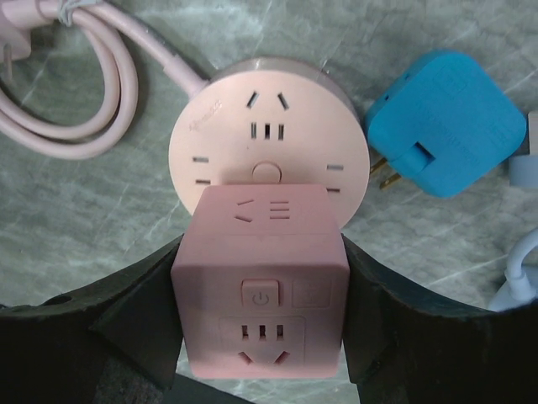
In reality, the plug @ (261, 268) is 5.7 cm wide.
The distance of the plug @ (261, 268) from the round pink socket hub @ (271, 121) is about 7.1 cm.
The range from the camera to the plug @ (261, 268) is 10.6 cm.
